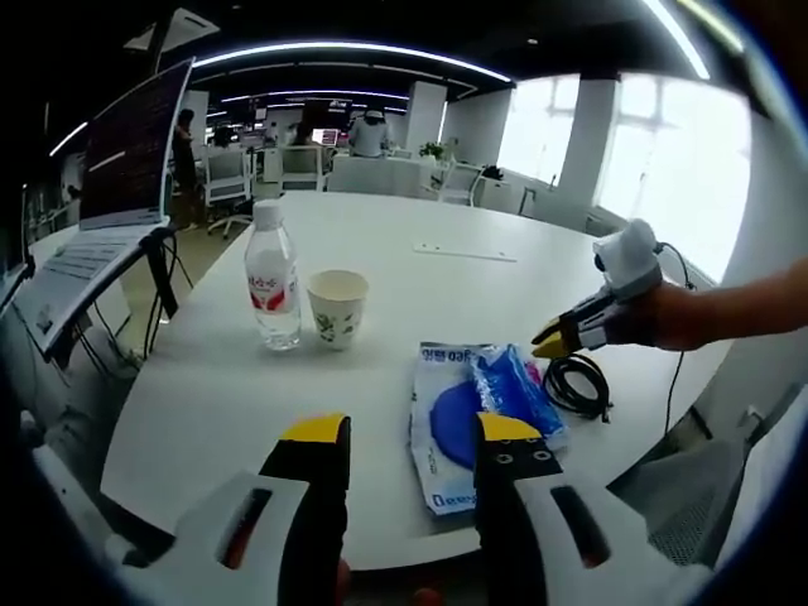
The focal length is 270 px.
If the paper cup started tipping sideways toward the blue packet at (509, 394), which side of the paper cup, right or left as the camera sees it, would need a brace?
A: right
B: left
A
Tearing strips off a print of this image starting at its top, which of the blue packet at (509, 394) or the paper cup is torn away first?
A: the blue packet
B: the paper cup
B
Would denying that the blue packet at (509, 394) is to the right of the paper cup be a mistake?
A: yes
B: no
A
